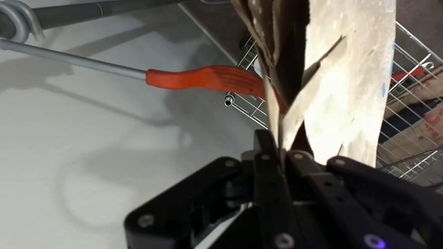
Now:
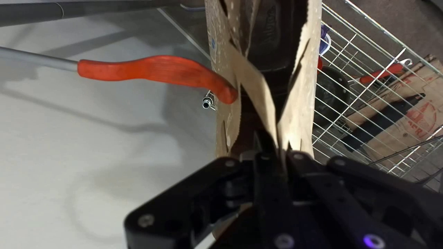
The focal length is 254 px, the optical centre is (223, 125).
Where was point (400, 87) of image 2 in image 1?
[419, 89]
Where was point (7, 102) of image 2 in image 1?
[49, 96]
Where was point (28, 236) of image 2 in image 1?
[75, 223]
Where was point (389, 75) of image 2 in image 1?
[409, 78]
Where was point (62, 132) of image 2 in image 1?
[98, 126]
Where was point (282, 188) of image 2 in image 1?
on the gripper
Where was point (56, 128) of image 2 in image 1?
[93, 122]
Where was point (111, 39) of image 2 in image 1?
[135, 34]
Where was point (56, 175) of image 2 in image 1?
[95, 167]
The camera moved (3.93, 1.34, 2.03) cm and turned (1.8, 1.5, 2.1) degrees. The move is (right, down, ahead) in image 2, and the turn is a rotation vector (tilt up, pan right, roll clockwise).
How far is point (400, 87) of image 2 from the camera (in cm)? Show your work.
Same point in image 1: (419, 89)
Lens distortion: small
Corrected for the turn = (419, 89) rotated by (-1.8, -1.5, -2.1) degrees = (407, 91)
Shift in x = 407 − 400 = 7 px, too small to triangulate
Depth by eye ≈ 92.3 cm
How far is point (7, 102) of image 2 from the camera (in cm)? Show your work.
Same point in image 1: (49, 96)
Lens distortion: small
Corrected for the turn = (49, 96) rotated by (-1.8, -1.5, -2.1) degrees = (39, 110)
Shift in x = 39 − 7 = 32 px
Pixels from centre = 39 − 223 = -184 px
Depth = (focal length × move right − pixels from centre × move ahead) / shift = (254 × 3.93 − (-184) × 2.03) / 32 = (998.22 − (-373.52)) / 32 = 1371.74 / 32 = 42.9 cm
